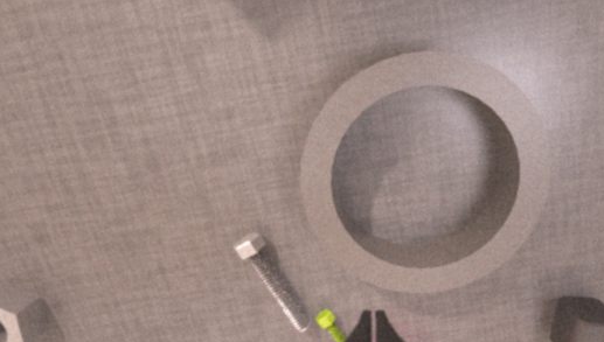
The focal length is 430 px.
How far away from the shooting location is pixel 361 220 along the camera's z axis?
0.20 meters

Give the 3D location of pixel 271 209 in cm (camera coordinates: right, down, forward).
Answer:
(-1.3, 1.8, 20.5)

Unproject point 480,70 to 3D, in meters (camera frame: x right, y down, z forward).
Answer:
(0.066, -0.037, 0.156)

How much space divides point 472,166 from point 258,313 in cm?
12.7

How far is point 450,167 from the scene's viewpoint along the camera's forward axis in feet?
0.62

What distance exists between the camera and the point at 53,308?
9.13 inches

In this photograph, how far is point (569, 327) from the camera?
18.1 centimetres

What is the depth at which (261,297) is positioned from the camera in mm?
217

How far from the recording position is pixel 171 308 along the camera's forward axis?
22.5cm

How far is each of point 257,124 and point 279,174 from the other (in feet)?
0.08

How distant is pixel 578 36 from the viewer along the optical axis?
0.17 metres

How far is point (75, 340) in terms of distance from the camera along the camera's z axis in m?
0.24
